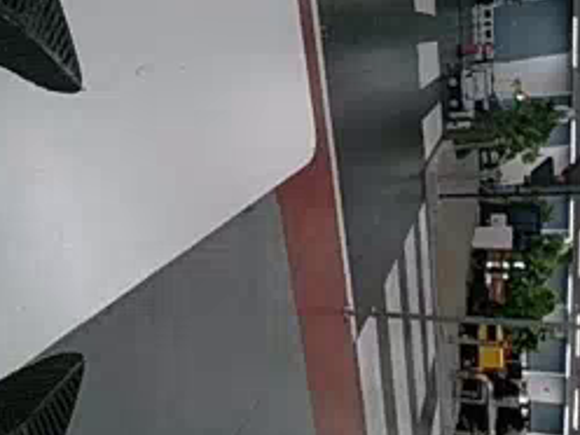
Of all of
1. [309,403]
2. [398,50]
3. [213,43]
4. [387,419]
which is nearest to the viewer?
[213,43]

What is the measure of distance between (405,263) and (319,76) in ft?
9.38

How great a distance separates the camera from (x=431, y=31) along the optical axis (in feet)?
23.95

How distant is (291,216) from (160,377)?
1218 millimetres

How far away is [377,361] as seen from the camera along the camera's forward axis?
4.15 m

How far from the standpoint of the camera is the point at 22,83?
0.867ft

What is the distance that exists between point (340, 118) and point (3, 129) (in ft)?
10.85

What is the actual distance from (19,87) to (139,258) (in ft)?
0.44

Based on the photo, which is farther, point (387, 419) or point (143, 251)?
point (387, 419)

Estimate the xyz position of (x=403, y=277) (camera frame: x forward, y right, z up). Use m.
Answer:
(5.258, 1.170, -0.617)

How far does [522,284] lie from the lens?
11.06 meters

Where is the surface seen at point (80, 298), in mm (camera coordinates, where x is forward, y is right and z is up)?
(299, -124, -48)

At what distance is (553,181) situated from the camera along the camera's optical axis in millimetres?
6134

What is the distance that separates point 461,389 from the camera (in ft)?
28.06

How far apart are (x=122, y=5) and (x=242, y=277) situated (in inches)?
74.24

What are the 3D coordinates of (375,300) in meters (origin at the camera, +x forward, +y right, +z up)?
(4.194, 0.702, -0.685)

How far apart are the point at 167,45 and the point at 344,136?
3.21 metres

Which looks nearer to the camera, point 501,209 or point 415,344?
point 415,344

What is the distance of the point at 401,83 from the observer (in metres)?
5.33

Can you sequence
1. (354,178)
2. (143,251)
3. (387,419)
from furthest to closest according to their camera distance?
(387,419) > (354,178) > (143,251)

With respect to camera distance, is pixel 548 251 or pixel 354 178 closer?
pixel 354 178

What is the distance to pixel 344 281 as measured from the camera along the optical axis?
11.456 ft

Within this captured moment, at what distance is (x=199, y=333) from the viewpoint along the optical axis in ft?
6.17
